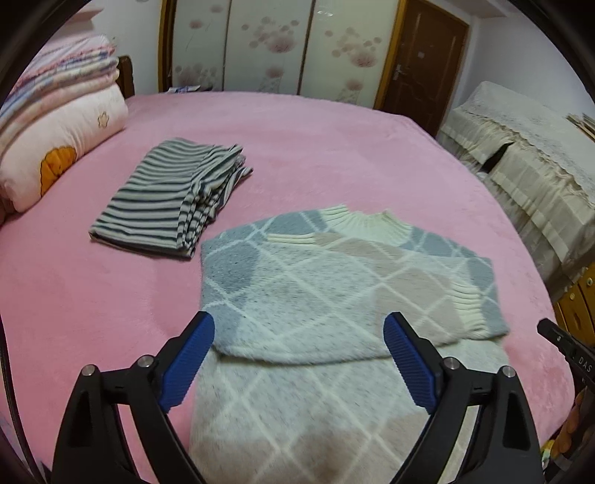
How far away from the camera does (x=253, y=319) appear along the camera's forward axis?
232 millimetres

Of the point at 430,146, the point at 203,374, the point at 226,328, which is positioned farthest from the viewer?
the point at 430,146

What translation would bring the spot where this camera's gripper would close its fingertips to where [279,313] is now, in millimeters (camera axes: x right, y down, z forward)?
(-18, 32, 112)

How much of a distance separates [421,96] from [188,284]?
3091 mm

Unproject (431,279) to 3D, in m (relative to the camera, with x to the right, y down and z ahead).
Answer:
(0.198, 0.041, 0.291)

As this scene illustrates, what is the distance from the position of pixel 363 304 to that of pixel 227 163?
1.057 feet

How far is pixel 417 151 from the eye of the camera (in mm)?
727

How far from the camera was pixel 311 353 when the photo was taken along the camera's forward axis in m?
0.213

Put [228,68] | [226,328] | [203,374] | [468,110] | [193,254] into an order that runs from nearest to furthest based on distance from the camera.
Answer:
[203,374] < [226,328] < [193,254] < [468,110] < [228,68]

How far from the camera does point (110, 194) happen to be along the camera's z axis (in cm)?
36.2

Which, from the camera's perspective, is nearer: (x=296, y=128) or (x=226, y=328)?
(x=226, y=328)

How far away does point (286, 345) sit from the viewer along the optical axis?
21.8 centimetres

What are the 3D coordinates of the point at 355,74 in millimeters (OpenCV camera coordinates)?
(521, -1558, 1517)

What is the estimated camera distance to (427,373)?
61 millimetres

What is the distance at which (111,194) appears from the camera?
0.363m

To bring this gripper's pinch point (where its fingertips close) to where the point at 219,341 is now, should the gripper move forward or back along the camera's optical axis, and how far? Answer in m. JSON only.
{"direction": "forward", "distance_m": 0.069}

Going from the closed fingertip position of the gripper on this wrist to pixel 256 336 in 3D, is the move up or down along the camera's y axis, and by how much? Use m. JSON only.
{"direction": "down", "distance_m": 0.051}

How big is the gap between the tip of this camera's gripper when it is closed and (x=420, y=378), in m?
0.080

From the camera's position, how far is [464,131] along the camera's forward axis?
3.927ft

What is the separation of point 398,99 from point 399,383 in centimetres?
295.9

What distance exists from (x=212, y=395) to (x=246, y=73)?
2.248 m

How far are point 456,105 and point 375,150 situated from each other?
2559 millimetres

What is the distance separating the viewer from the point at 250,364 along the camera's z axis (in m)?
0.201

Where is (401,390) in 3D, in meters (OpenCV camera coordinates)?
(0.113, 0.149, 0.194)

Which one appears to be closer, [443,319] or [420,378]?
[420,378]

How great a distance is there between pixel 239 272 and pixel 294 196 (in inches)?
7.91

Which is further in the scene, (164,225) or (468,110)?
(468,110)
